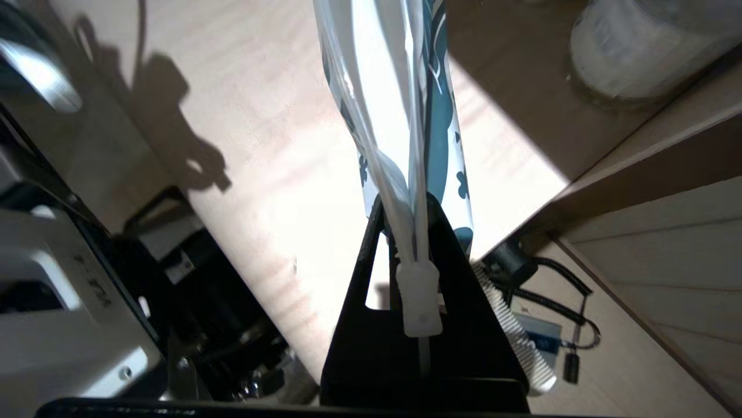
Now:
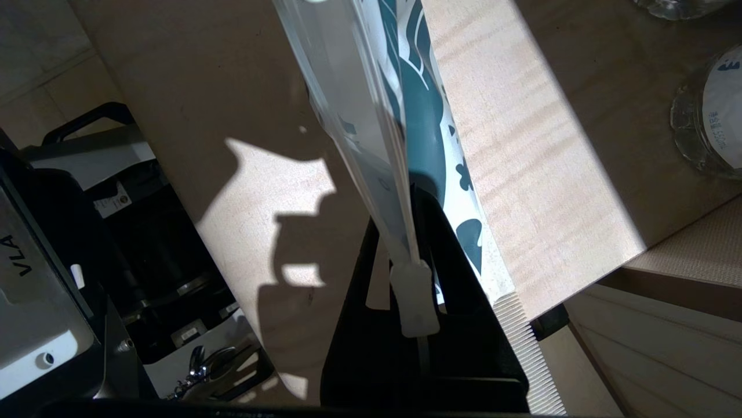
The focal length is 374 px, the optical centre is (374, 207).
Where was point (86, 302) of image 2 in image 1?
[152, 327]
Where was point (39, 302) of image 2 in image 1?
[117, 325]
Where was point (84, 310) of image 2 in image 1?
[151, 334]
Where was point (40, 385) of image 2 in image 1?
[124, 394]
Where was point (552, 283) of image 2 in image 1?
[491, 225]
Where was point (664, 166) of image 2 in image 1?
[570, 112]
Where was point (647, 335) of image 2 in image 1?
[718, 314]
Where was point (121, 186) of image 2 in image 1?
[184, 253]
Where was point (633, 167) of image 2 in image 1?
[542, 118]
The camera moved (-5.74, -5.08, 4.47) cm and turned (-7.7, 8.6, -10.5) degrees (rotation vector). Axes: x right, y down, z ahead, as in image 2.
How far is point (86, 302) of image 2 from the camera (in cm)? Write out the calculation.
In image 1: (152, 327)
Lens distortion: small
With the camera's turn undone = (152, 327) rotated by (7.7, -8.6, 10.5) degrees = (60, 233)
Disparity in y = 233 - 302 = -69 px
Pixels from centre = 233 - 207 = 26 px
Depth = (focal length * move down - pixels from centre * move ahead) / disparity = (374 * (-5.08) - 26 * 4.47) / (-69) = (-1899.92 - 116.22) / (-69) = -2016.14 / (-69) = 29.2 cm
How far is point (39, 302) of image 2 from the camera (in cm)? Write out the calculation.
In image 1: (117, 325)
Lens distortion: small
With the camera's turn undone = (117, 325) rotated by (7.7, -8.6, 10.5) degrees = (18, 225)
Disparity in y = 225 - 302 = -77 px
Pixels from centre = 225 - 207 = 18 px
Depth = (focal length * move down - pixels from centre * move ahead) / disparity = (374 * (-5.08) - 18 * 4.47) / (-77) = (-1899.92 - 80.46) / (-77) = -1980.38 / (-77) = 25.7 cm
